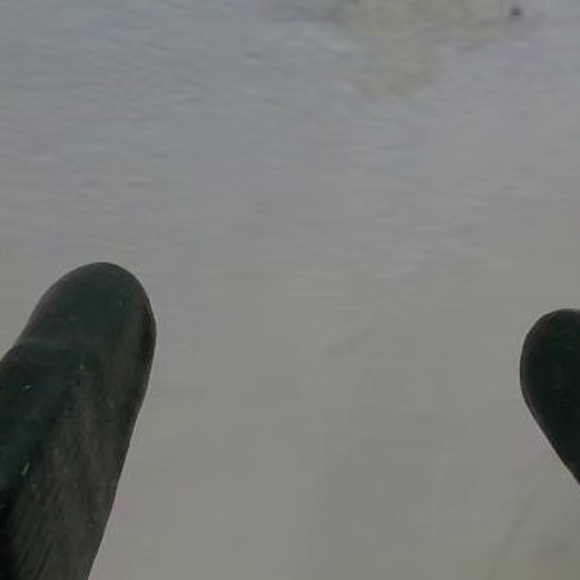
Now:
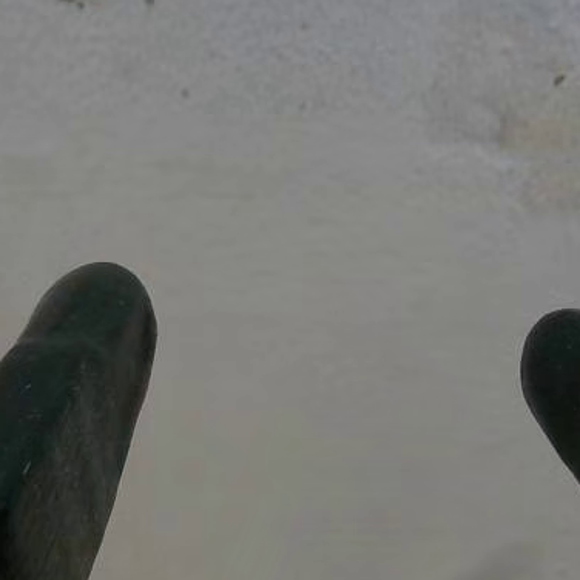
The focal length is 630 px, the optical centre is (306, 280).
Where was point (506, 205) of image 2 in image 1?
[343, 91]
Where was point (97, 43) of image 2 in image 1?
out of view
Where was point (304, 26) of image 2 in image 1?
out of view
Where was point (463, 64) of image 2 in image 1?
out of view
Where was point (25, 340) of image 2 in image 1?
on the gripper
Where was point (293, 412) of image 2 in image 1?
hidden
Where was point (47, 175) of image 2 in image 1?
out of view
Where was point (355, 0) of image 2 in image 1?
out of view
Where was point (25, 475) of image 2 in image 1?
on the gripper
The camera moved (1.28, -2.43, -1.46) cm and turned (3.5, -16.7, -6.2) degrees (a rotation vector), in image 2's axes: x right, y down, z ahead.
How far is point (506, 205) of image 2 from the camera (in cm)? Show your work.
Match in image 1: (343, 91)
Lens distortion: small
Corrected for the turn = (343, 91) rotated by (-3.5, 16.7, 6.2) degrees = (553, 137)
Parallax in y = 137 - 205 = -68 px
Pixels from centre = 137 - 280 = -143 px
Depth = (focal length * move down - pixels from centre * move ahead) / parallax = (630 * (-2.43) - (-143) * (-1.46)) / (-68) = (-1530.9 - 208.78) / (-68) = -1739.68 / (-68) = 25.6 cm
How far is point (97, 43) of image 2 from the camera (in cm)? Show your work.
Match in image 1: out of view, so can't triangulate
Depth ~ 21.3 cm
